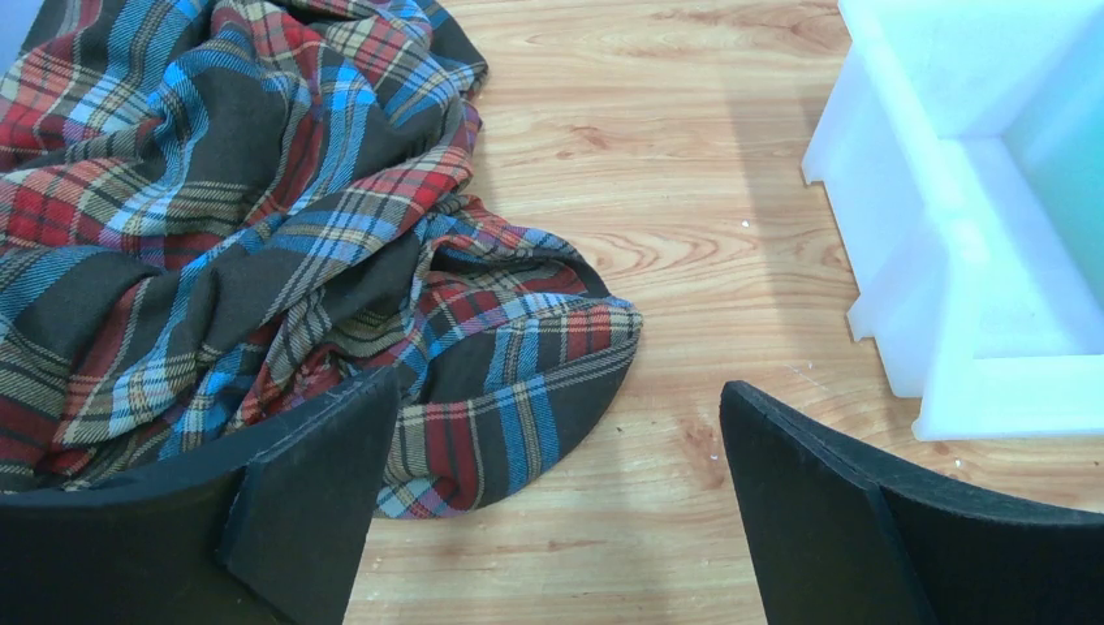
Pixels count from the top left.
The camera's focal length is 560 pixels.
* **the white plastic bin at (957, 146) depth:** 29.0 centimeters
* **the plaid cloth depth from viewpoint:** 20.8 centimeters
